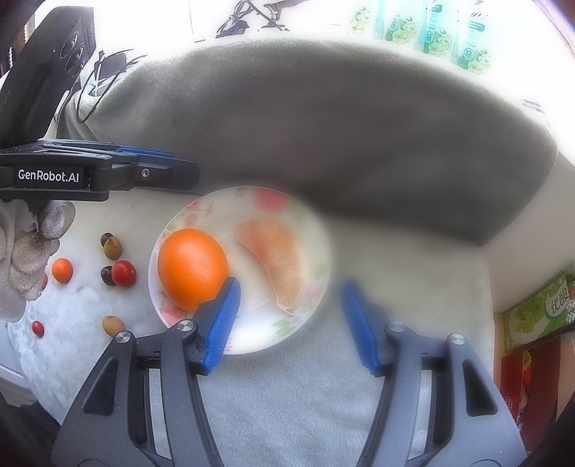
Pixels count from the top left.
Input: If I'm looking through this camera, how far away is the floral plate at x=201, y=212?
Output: I'd estimate 9.4 inches.
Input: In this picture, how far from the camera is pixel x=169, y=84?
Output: Depth: 6.2 inches.
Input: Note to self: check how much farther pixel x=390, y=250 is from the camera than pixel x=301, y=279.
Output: I'd say 2.1 inches.
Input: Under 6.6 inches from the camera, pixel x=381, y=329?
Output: yes
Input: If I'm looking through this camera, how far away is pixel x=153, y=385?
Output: 5.5 inches, roughly.
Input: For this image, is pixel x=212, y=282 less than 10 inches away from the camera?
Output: yes
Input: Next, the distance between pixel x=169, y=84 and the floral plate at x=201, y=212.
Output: approx 5.7 inches
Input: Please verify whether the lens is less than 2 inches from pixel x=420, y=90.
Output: no
